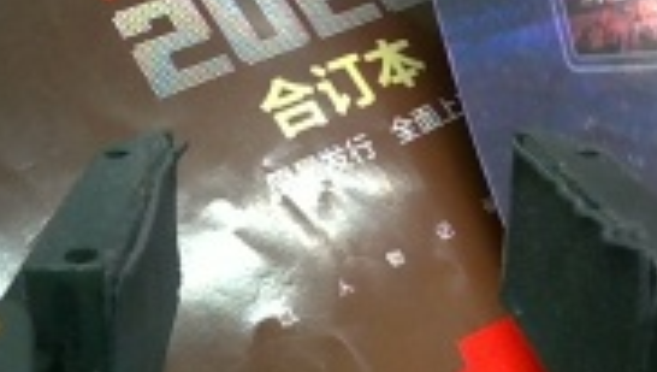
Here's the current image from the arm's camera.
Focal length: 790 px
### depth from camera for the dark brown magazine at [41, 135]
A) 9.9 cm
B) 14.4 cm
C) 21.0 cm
B

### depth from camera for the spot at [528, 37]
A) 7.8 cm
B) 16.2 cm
B

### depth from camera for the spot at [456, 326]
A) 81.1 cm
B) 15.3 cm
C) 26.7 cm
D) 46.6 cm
B

